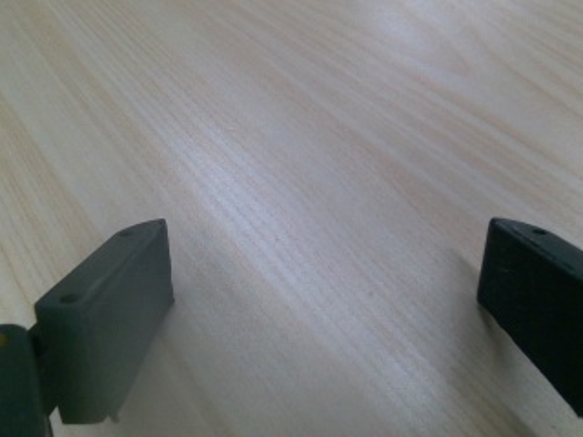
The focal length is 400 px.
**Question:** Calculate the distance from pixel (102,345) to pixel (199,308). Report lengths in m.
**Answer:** Around 0.042 m, point to point.

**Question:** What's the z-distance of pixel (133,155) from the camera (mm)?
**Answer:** Pixel (133,155) sits about 127 mm away.

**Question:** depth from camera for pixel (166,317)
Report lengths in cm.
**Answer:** The depth is 10.3 cm.

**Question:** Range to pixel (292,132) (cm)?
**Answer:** Pixel (292,132) sits about 13.1 cm away.

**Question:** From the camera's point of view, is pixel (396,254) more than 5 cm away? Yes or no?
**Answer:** yes

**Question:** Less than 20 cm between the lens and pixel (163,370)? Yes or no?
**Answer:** yes

